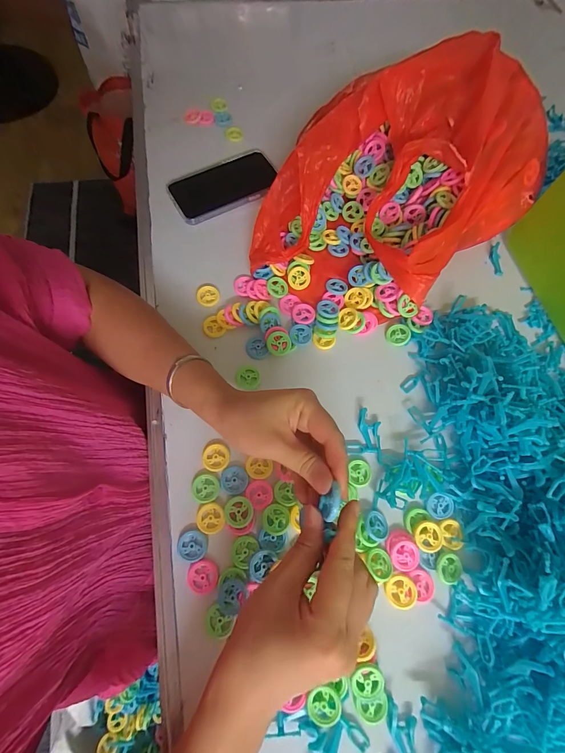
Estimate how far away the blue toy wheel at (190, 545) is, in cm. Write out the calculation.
Edges: (191, 528), (190, 563)
Real size ~ 3.6 cm
Size in pixels = sqrt((191 - 190)**2 + (563 - 528)**2) = 35 px
Focal length ~ 320 px
Distance from the camera = focal length * real size / size in pixels = 320 * 3.6 / 35 = 32.9 cm
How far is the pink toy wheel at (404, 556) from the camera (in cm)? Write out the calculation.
Edges: (404, 540), (404, 573)
Real size ~ 3.3 cm
Size in pixels = 573 - 540 = 33 px
Distance from the camera = focal length * real size / size in pixels = 320 * 3.3 / 33 = 32.0 cm
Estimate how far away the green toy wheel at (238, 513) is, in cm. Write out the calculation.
Edges: (238, 495), (238, 530)
Real size ~ 3.6 cm
Size in pixels = 530 - 495 = 35 px
Distance from the camera = focal length * real size / size in pixels = 320 * 3.6 / 35 = 32.9 cm
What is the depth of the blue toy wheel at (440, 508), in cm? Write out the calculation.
Edges: (426, 506), (454, 506)
Real size ~ 3.0 cm
Size in pixels = 454 - 426 = 28 px
Distance from the camera = focal length * real size / size in pixels = 320 * 3.0 / 28 = 34.3 cm
